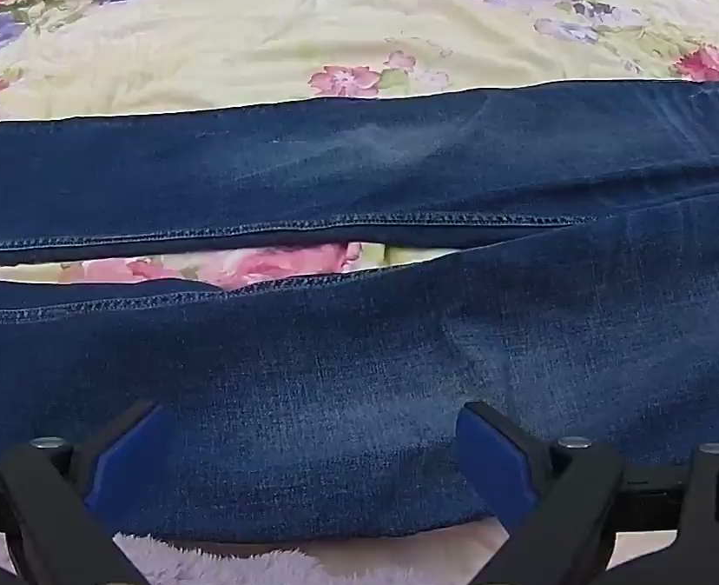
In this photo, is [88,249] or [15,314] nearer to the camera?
[15,314]

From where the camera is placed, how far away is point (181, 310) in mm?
355

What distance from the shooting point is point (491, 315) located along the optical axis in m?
0.367

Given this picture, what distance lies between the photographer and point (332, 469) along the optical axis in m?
0.298

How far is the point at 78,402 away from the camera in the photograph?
0.331 metres

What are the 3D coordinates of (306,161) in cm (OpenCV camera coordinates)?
(-4.1, -10.3, 49.9)

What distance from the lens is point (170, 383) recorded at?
342 millimetres

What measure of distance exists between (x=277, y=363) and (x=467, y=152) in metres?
0.245

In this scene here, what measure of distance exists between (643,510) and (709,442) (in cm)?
27.7

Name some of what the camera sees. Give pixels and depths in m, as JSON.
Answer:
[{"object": "floral bedspread", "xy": [306, 6], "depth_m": 0.718}]

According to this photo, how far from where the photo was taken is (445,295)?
1.207 ft

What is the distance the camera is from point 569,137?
1.697ft

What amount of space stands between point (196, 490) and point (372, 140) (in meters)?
0.324

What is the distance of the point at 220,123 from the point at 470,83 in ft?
0.787

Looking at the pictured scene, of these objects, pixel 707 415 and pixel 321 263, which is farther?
pixel 321 263

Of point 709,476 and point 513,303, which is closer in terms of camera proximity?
point 709,476

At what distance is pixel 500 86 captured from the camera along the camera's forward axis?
586mm

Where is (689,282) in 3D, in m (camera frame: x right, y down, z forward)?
(0.217, -0.004, 0.385)
